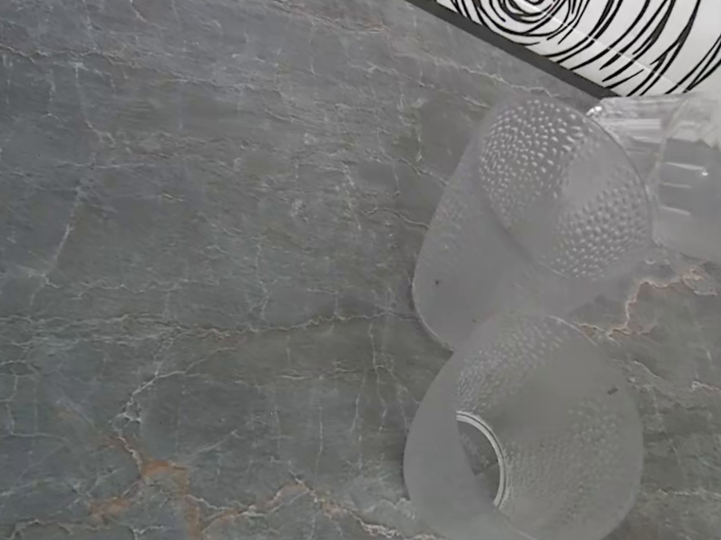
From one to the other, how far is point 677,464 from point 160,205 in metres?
0.27

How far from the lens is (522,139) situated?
0.22m

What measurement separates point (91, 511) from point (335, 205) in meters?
0.15

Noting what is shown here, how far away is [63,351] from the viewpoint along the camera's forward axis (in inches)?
9.55

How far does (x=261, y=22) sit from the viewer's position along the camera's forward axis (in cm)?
33.8

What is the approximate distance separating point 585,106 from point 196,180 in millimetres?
257

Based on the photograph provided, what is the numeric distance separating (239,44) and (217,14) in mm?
21

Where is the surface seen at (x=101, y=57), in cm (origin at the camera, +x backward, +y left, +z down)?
(-30.0, 11.4, -9.1)

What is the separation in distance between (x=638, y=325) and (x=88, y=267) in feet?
0.89

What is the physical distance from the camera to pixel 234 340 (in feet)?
0.85

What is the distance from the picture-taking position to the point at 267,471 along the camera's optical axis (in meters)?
0.24

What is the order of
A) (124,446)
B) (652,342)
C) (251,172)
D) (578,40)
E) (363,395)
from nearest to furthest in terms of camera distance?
(124,446), (363,395), (251,172), (652,342), (578,40)

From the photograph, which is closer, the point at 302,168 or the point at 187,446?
the point at 187,446

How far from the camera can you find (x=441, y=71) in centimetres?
36.4

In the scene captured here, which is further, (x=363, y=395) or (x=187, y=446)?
(x=363, y=395)

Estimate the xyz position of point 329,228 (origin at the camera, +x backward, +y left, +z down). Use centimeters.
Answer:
(-29.5, 1.2, -1.8)

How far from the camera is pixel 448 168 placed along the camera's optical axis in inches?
13.13

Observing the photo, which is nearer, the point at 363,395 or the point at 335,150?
the point at 363,395

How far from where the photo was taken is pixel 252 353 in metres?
0.26

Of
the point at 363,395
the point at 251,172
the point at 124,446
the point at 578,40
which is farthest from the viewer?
the point at 578,40

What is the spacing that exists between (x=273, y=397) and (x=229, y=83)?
0.491ft

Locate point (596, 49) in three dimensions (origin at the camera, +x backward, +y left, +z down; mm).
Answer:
(-426, -177, -154)

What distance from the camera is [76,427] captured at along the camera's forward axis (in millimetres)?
233
